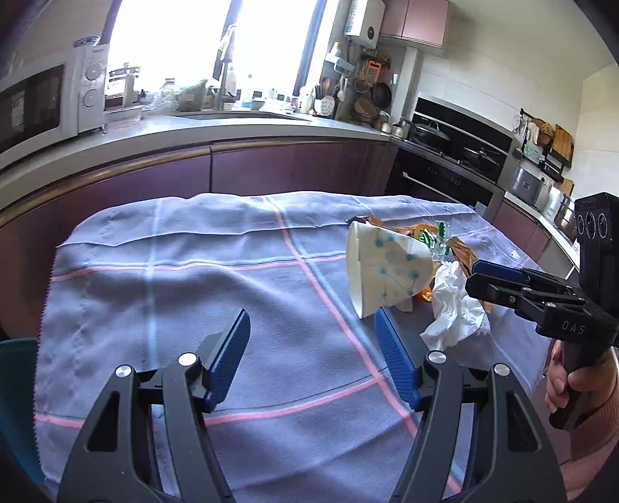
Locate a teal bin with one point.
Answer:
(15,387)

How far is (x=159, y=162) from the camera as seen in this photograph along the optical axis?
1.390ft

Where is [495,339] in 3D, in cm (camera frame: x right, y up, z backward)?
(23.0, -11.2, -21.7)

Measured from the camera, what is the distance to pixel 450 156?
1.461 metres

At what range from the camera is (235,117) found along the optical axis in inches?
38.91

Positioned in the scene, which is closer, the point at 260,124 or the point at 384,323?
the point at 384,323

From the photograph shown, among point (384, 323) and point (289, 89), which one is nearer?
point (384, 323)

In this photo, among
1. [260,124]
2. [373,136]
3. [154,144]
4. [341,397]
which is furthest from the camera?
[373,136]

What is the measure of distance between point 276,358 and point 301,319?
45 mm

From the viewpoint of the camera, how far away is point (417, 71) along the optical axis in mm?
1538

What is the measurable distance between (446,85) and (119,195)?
7.646 ft

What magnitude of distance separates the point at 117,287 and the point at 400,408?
0.260 m

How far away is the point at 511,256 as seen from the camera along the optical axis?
17.41 inches

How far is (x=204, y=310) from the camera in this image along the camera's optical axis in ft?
0.601

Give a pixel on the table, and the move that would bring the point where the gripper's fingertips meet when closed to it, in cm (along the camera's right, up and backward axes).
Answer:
[115, 293], offset (-17.4, -0.4, -2.5)

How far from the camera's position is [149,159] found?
1.314 feet

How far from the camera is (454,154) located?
145.4 cm

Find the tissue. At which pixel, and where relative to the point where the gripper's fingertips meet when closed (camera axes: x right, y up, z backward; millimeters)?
(457,309), offset (145, -25, -71)

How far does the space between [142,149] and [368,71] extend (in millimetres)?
2058

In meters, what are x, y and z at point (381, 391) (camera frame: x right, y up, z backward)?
(0.054, -0.110, -0.156)
